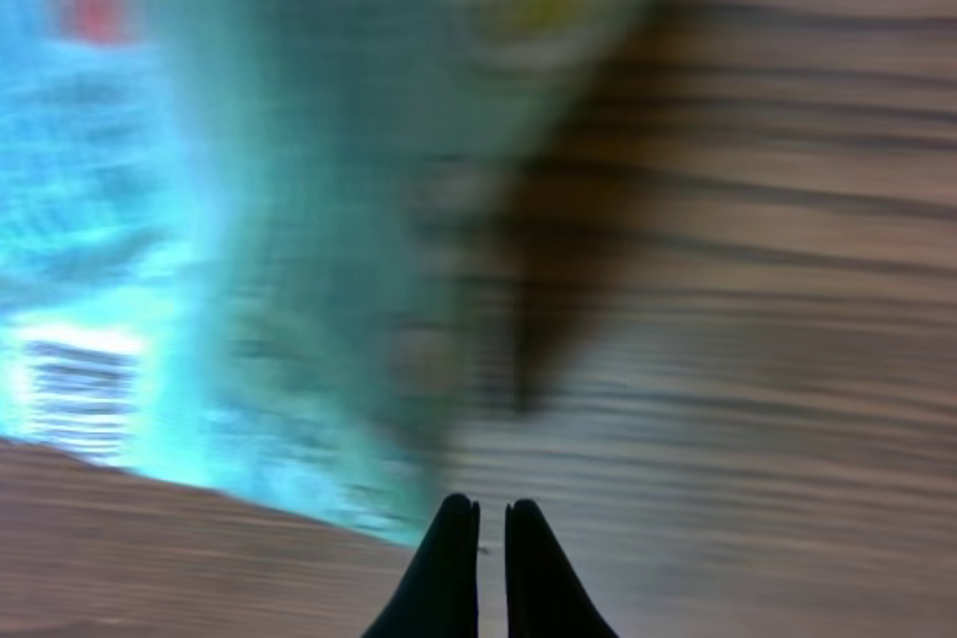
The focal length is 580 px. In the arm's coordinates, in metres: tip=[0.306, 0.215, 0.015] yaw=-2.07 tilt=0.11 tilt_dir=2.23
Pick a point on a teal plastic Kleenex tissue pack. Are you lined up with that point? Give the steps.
Teal plastic Kleenex tissue pack: at (236, 158)
Where the gripper would land: (513, 442)
Offset right in the image: about -0.042 m
Offset up in the image: about 0.056 m
Image right, in the arm's axes = (cos(yaw), sin(yaw)) = (cos(-2.07), sin(-2.07)) = (-0.479, -0.878)
Image up, in the arm's axes = (-sin(yaw), cos(yaw)) = (0.878, -0.479)
Move = offset right * image right + offset up * image up = -0.042 * (-0.479, -0.878) + 0.056 * (0.878, -0.479) = (0.069, 0.010) m
Target = tip + move = (0.306, 0.215) + (0.069, 0.010) = (0.375, 0.225) m
Length of the move = sqrt(0.069^2 + 0.010^2) = 0.070 m
Lined up (within 0.02 m)? 0.070 >= 0.02, so no
